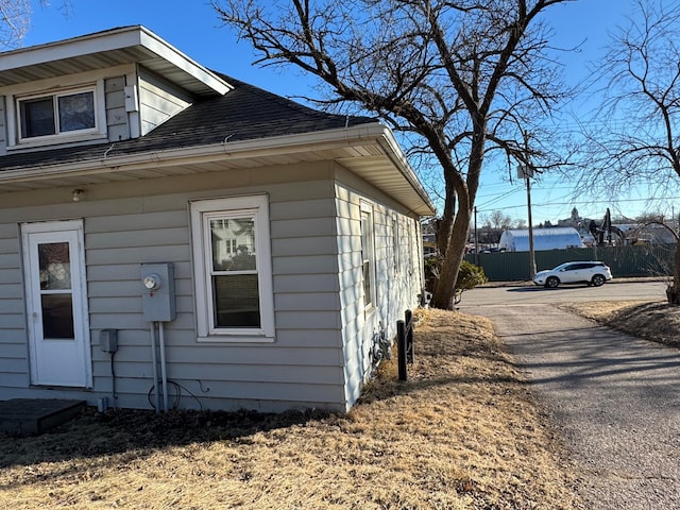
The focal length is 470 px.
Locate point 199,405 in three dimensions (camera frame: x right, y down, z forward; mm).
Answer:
(-1542, 1647, 5109)

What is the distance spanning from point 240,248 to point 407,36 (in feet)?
27.3

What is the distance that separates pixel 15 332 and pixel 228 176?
342cm

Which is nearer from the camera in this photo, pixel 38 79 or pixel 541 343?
pixel 38 79

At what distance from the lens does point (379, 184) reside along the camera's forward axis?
739 centimetres

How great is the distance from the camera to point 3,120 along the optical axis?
6223 mm

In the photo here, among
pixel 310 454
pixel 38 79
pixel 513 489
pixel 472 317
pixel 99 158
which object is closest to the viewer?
pixel 513 489

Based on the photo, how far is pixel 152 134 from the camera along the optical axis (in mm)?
5562

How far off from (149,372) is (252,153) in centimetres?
275

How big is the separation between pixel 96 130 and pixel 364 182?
137 inches

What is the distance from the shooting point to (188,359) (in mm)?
5113

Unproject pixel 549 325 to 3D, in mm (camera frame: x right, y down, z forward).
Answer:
(5061, 1704, 11250)

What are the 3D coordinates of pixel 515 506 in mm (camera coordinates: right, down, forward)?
(1151, 1644, 3053)

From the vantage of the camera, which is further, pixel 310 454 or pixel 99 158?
pixel 99 158

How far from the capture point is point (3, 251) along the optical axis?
5.74 m

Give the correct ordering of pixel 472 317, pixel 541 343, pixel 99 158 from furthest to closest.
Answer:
pixel 472 317 → pixel 541 343 → pixel 99 158

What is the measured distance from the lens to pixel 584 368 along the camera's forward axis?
681 cm

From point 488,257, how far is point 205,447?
1212 inches

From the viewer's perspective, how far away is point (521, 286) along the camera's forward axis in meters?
28.3

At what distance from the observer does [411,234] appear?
13.6 metres

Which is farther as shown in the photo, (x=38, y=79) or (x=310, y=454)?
(x=38, y=79)

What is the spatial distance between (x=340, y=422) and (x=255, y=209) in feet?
7.56

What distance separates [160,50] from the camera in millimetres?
5660
